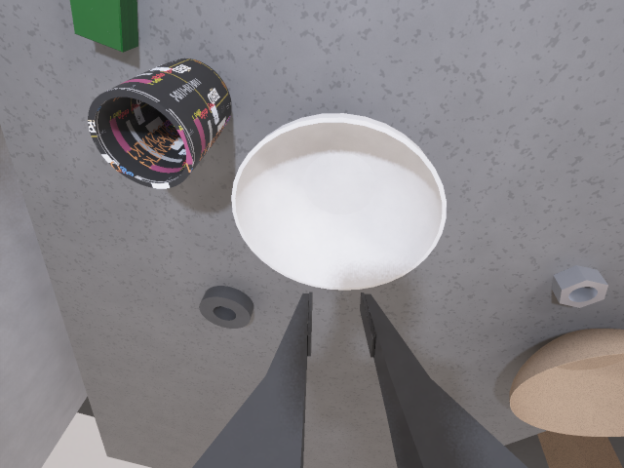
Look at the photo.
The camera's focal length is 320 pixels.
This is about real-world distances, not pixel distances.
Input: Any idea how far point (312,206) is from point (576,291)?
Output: 29 cm
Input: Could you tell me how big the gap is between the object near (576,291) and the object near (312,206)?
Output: 17 cm
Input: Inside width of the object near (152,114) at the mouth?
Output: 6 cm
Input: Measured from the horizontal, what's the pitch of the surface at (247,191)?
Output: 69 degrees
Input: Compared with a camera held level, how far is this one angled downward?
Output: 48 degrees
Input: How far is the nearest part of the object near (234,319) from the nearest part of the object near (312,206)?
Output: 14 cm
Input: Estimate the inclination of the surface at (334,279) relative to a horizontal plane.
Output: 79 degrees
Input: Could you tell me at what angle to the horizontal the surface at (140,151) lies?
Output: 89 degrees
